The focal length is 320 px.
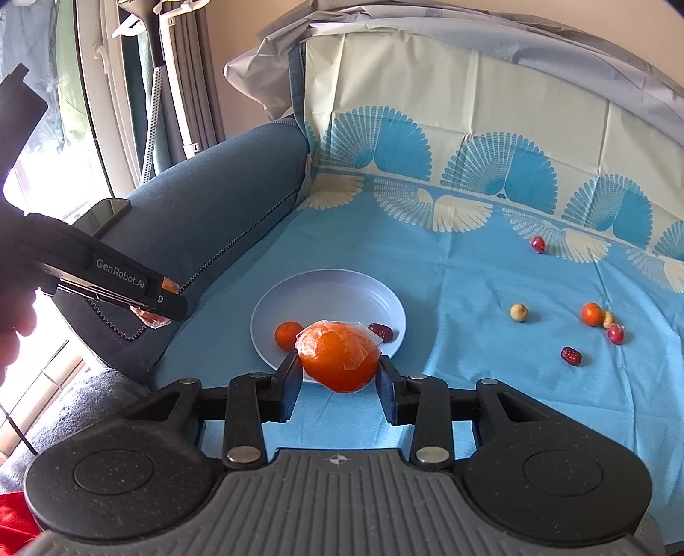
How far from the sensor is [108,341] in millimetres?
302

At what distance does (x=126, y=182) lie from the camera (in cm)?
97.5

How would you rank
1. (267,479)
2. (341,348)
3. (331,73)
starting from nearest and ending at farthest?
(267,479) → (341,348) → (331,73)

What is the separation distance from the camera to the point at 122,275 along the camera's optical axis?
0.120 m

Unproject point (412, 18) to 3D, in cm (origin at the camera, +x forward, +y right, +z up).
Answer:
(49.2, 15.6, 57.1)

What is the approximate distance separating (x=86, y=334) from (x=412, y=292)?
0.449 meters

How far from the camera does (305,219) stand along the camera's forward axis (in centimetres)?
64.1

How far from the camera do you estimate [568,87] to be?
45.1 centimetres

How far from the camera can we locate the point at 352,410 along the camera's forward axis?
0.332 metres

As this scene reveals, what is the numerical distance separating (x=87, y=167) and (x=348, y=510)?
1.319 meters

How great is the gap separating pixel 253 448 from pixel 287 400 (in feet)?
0.124

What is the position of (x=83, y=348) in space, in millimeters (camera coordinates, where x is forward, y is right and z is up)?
(308, -329, -80)

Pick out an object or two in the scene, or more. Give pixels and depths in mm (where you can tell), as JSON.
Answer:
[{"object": "pale fruit", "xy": [518, 312], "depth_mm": 405}, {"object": "small red fruit", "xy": [616, 333]}, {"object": "mandarin", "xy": [591, 313], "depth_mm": 382}, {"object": "date", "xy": [571, 355], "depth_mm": 339}]

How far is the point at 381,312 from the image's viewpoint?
0.430 meters

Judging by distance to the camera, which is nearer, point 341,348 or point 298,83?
point 341,348

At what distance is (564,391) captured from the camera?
31.5 cm

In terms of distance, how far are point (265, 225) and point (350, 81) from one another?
0.387 m

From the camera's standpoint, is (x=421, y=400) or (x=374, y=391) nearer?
(x=421, y=400)
